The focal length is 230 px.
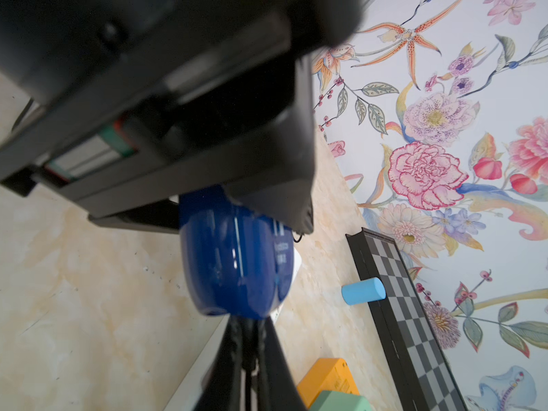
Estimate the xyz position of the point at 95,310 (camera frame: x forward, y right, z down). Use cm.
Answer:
(15.6, -13.2, 7.2)

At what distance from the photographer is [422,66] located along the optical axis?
0.572 meters

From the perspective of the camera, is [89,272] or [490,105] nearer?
[89,272]

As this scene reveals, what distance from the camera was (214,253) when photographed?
73 millimetres

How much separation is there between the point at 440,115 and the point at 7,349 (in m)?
0.733

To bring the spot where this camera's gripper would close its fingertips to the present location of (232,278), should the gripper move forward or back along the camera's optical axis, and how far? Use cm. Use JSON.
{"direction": "back", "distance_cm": 2.2}

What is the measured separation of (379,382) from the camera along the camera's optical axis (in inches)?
15.04

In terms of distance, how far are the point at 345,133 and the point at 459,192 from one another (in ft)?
0.956

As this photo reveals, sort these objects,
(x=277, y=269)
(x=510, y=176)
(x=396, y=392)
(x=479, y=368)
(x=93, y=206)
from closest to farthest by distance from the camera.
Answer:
1. (x=93, y=206)
2. (x=277, y=269)
3. (x=396, y=392)
4. (x=510, y=176)
5. (x=479, y=368)

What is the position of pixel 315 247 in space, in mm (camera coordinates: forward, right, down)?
(411, 68, 67)

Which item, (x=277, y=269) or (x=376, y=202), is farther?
(x=376, y=202)

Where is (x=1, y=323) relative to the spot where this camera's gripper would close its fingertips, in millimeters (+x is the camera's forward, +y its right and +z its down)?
(25, -153, 19)

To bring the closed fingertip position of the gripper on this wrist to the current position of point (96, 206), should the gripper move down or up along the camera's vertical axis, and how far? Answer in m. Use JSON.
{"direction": "up", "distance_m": 0.047}

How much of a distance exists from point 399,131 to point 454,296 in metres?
0.366

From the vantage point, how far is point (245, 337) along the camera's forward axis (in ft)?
0.271

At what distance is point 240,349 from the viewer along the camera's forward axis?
7.7 cm

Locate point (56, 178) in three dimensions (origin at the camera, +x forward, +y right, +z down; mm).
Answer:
(59, -63, -7)

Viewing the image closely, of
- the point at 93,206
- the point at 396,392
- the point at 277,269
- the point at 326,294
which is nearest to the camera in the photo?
the point at 93,206

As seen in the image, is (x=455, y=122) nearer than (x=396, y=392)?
No

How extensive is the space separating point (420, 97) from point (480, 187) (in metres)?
0.221

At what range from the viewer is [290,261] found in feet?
0.310

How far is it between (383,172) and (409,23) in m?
0.337

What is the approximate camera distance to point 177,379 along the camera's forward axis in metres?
0.179

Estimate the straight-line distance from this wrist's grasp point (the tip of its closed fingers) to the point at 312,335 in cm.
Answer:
25.4

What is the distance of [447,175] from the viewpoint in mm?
552

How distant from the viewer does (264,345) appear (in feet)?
0.256

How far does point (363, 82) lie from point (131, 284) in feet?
2.300
